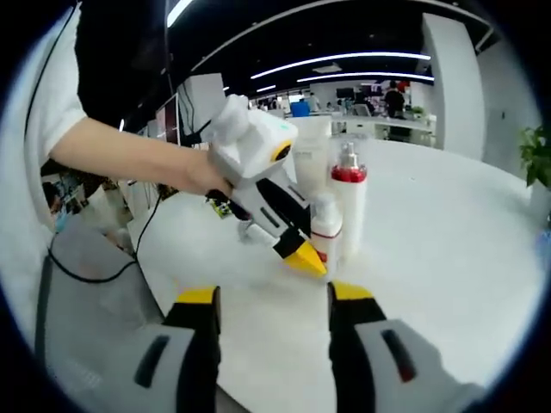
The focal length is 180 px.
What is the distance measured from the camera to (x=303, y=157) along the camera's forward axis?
8.36 inches

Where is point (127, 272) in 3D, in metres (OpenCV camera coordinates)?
(-0.291, 0.134, 0.253)

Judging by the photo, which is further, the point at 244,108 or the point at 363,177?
the point at 363,177

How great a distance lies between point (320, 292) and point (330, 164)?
0.154m

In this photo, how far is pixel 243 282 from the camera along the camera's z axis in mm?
231

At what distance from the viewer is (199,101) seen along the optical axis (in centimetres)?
369.9

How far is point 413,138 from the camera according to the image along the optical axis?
2.123 m

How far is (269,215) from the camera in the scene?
180mm

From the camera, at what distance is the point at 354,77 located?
3.945 meters

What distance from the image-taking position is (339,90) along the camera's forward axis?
4195 millimetres

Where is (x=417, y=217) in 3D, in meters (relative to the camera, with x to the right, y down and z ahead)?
(0.282, 0.024, 0.269)

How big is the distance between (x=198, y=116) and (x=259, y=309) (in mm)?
4674

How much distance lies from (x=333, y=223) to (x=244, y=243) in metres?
0.186

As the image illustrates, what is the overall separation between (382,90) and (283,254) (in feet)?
16.303

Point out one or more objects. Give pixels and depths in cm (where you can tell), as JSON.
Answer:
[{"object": "grey mesh chair", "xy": [86, 287]}, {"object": "white table", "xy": [447, 224]}, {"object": "taller bottle", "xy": [348, 202], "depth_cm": 18.9}, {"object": "small bottle", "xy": [329, 225], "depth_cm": 16.2}, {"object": "tube", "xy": [310, 146], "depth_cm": 20.0}]

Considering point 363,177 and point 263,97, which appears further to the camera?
point 263,97

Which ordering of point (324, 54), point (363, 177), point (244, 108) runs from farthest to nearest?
1. point (324, 54)
2. point (363, 177)
3. point (244, 108)

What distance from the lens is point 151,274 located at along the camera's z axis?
0.843 ft
